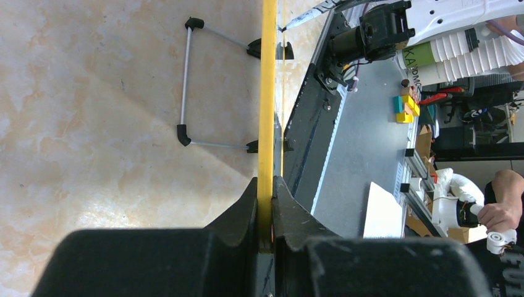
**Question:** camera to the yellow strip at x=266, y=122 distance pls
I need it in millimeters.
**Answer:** roughly 116 mm

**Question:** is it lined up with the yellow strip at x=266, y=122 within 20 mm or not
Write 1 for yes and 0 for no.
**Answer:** 0

